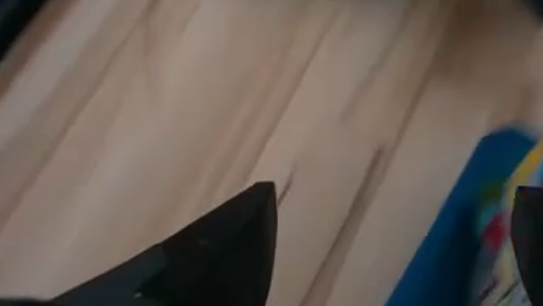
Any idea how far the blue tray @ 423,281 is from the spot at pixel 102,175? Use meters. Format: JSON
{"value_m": 0.186}
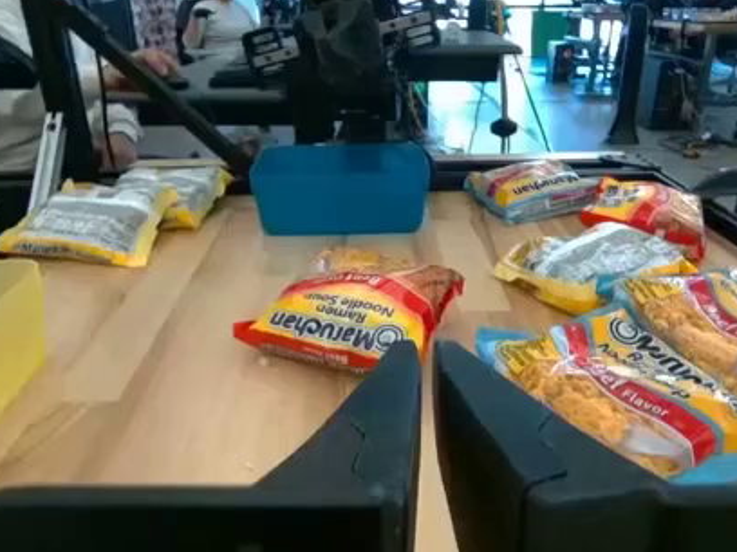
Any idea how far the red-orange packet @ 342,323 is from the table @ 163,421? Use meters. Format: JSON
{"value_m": 0.122}
